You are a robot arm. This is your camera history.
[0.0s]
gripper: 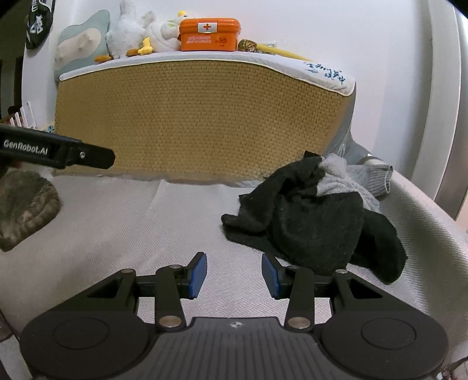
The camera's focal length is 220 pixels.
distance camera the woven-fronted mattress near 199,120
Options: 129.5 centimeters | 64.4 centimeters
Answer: 64.4 centimeters
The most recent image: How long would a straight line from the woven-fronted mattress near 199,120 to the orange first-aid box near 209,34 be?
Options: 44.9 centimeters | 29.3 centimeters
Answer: 29.3 centimeters
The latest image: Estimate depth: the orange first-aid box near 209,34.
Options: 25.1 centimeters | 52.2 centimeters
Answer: 52.2 centimeters
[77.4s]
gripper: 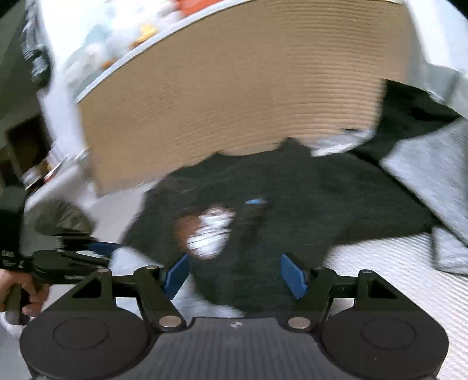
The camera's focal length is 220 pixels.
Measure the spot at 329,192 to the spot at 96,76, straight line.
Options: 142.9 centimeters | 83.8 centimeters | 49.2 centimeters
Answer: 83.8 centimeters
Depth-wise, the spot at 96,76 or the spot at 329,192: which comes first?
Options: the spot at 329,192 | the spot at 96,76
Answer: the spot at 329,192
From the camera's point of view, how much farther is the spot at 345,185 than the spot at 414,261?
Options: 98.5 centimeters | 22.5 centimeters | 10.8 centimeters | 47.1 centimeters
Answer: 10.8 centimeters
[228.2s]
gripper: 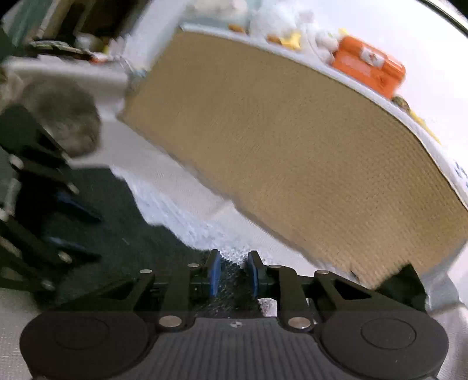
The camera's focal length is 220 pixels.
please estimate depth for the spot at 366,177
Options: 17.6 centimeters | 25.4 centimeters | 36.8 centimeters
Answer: 36.8 centimeters
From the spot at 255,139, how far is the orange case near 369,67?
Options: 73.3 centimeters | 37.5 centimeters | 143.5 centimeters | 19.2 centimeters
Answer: 37.5 centimeters
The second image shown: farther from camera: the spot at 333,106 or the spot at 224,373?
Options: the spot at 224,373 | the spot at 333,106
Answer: the spot at 333,106
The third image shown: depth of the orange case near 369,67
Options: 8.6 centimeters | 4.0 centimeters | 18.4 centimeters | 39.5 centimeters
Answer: 39.5 centimeters
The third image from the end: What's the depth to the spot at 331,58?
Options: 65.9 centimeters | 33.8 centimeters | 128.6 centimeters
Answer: 65.9 centimeters
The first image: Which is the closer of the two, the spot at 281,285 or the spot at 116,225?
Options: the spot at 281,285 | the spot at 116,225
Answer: the spot at 281,285
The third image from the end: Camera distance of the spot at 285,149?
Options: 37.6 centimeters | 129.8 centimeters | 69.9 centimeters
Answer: 69.9 centimeters
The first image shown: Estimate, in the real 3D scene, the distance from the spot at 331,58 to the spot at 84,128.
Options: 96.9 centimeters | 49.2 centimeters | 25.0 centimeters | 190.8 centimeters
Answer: 96.9 centimeters
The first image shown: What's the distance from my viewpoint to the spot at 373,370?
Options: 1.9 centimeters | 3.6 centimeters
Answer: 3.6 centimeters
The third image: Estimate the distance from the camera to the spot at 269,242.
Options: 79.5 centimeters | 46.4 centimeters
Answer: 46.4 centimeters
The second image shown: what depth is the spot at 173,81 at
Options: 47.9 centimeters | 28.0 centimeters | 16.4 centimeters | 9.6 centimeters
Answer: 47.9 centimeters
